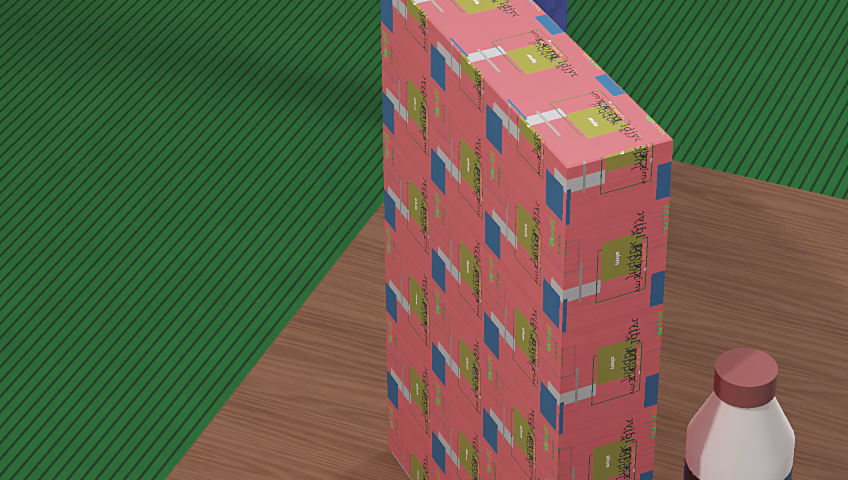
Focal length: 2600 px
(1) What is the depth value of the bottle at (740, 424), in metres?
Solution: Close to 1.24 m.
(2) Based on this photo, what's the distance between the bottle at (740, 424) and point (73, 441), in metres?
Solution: Somewhere around 1.59 m.
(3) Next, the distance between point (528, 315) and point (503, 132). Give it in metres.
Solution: They're about 0.09 m apart.
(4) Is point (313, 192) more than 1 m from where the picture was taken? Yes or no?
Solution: Yes.
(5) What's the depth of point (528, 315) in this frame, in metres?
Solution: It's roughly 1.17 m from the lens.
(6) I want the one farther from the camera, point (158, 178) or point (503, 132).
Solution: Point (158, 178), I'd say.
